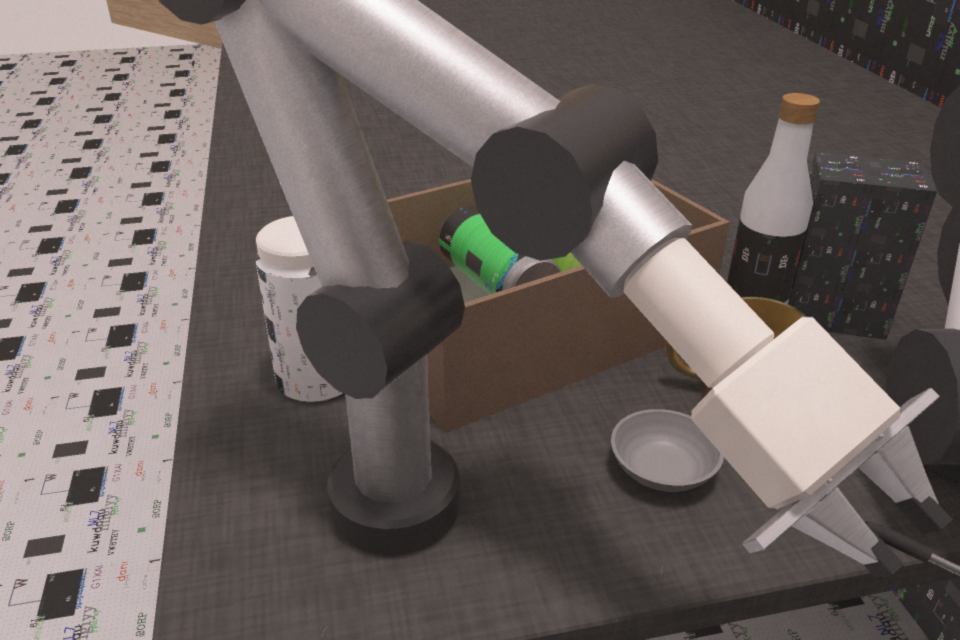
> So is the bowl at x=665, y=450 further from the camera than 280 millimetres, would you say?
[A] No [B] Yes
[B]
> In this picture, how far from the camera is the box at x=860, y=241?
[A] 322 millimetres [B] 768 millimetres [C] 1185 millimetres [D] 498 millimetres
[B]
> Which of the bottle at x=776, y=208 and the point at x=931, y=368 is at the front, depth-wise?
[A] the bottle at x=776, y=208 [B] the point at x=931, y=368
[B]
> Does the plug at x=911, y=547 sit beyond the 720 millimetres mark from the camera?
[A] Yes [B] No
[B]
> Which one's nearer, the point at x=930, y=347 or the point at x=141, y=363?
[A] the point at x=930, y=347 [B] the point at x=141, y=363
[A]
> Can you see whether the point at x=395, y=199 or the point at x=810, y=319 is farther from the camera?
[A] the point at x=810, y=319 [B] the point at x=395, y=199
[B]
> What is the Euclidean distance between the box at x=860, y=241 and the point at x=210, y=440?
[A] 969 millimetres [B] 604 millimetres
[B]
